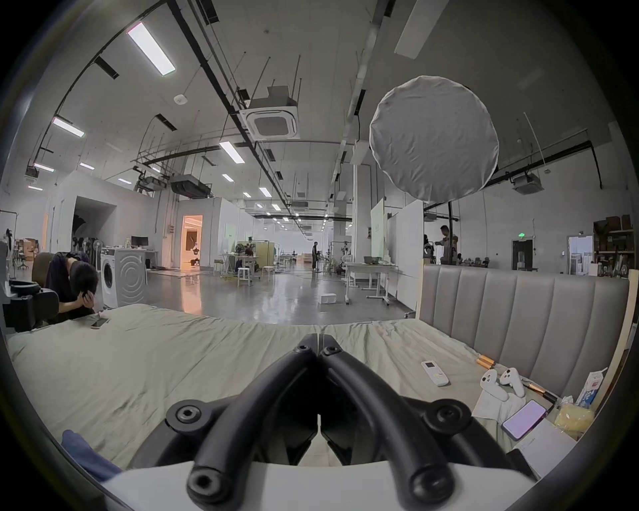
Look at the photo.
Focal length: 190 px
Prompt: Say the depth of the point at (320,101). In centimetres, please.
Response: 408.3

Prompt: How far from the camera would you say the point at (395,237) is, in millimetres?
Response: 3671

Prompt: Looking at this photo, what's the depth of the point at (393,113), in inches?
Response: 34.0

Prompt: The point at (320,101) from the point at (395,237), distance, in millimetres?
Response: 4180

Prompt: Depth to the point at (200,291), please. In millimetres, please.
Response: 3575

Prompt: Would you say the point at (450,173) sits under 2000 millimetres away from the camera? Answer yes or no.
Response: yes

